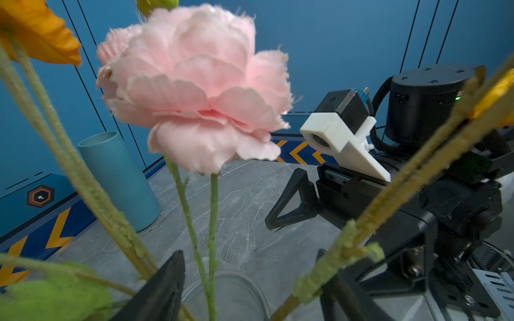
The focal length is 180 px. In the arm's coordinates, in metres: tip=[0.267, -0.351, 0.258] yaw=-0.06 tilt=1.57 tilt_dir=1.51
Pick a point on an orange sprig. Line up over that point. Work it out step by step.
Orange sprig: at (49, 41)
Where the gripper would land: (249, 261)
Gap right in the image ≈ -0.098 m
Gap up in the image ≈ 0.053 m
Image right, in the arm's axes = (cos(yaw), sin(yaw)) = (cos(-0.06), sin(-0.06)) = (0.998, -0.060)
Image up, in the arm's axes = (-sin(yaw), cos(yaw)) = (0.060, 0.998)
Move = gap right × image right + gap up × image up = -0.098 × (0.998, -0.060) + 0.053 × (0.060, 0.998) = (-0.095, 0.059) m
New position = tip + move = (0.267, -0.351) + (-0.095, 0.059) = (0.172, -0.292) m
Length of the move = √((-0.095)² + 0.059²) = 0.112 m
Already lined up (within 0.02 m)? 0.112 ≥ 0.02, so no
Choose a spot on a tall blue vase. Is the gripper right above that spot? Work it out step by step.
Tall blue vase: at (108, 157)
Where the gripper would land: (249, 261)
Gap right in the image ≈ -0.280 m
Gap up in the image ≈ 0.258 m
Image right, in the arm's axes = (cos(yaw), sin(yaw)) = (cos(-0.06), sin(-0.06)) = (0.998, -0.060)
Image up, in the arm's axes = (-sin(yaw), cos(yaw)) = (0.060, 0.998)
Move = gap right × image right + gap up × image up = -0.280 × (0.998, -0.060) + 0.258 × (0.060, 0.998) = (-0.264, 0.274) m
New position = tip + move = (0.267, -0.351) + (-0.264, 0.274) = (0.003, -0.077) m
Length of the move = √((-0.264)² + 0.274²) = 0.380 m
Lined up (within 0.02 m)? 0.380 ≥ 0.02, so no
